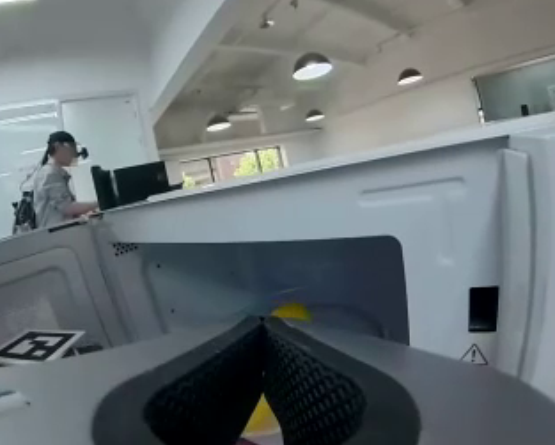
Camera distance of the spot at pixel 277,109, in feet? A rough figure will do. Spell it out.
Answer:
Sixteen feet
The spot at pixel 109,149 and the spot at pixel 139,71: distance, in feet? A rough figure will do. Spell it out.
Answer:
Three feet
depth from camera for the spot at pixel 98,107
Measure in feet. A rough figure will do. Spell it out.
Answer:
Eight feet
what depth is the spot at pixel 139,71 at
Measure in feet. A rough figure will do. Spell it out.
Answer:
Nine feet
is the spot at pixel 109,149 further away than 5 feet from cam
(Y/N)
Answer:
Y
